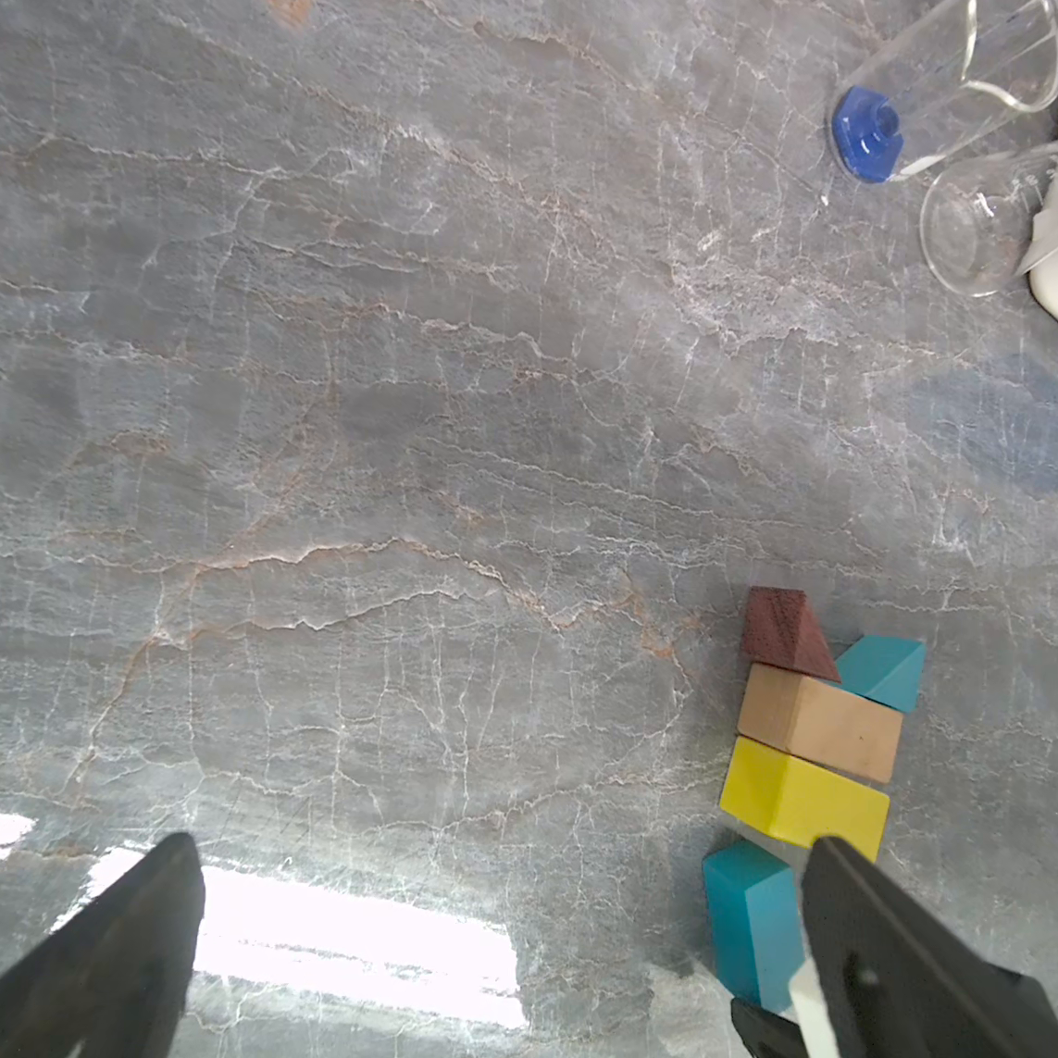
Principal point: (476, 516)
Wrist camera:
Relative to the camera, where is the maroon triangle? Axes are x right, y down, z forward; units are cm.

11.5, 4.2, 25.0

